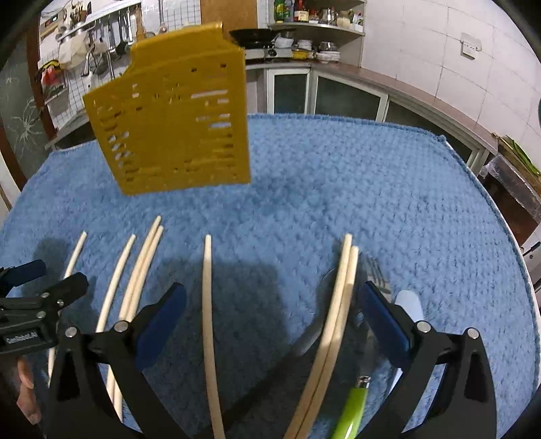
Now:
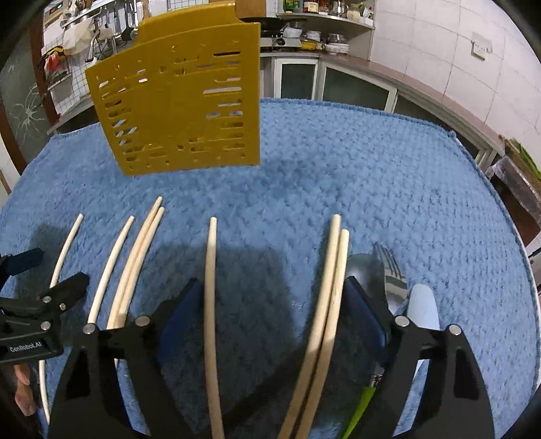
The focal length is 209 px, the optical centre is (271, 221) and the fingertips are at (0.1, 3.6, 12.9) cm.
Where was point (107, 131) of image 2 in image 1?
[106, 153]
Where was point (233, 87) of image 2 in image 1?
[223, 112]
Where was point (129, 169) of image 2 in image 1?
[128, 188]
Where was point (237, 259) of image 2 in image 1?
[230, 273]
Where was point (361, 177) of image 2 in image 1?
[347, 190]
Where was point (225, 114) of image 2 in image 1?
[216, 137]
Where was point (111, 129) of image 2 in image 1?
[110, 152]
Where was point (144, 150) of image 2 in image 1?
[141, 172]
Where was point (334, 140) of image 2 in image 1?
[322, 154]
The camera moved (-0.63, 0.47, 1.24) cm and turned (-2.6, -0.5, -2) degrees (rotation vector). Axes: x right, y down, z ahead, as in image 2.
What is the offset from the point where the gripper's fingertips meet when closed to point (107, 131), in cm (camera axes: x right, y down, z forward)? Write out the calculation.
In image 1: (106, 153)
Lens distortion: too large to triangulate
Estimated depth ≈ 13.6 cm
Right of the camera ≈ -15.4 cm
Down from the camera ≈ -8.5 cm
Offset = (right, down, depth) - fingertips = (-15.4, -8.5, 13.6) - (0.1, 3.6, 12.9) = (-15.5, -12.1, 0.7) cm
Between the fingers? no
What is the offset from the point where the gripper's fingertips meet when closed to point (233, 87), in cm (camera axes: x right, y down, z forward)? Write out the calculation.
In image 1: (223, 112)
Lens distortion: too large to triangulate
Estimated depth ≈ 13.5 cm
Right of the camera ≈ -2.9 cm
Down from the camera ≈ -10.4 cm
Offset = (right, down, depth) - fingertips = (-2.9, -10.4, 13.5) - (0.1, 3.6, 12.9) = (-3.0, -14.0, 0.6) cm
Between the fingers? no
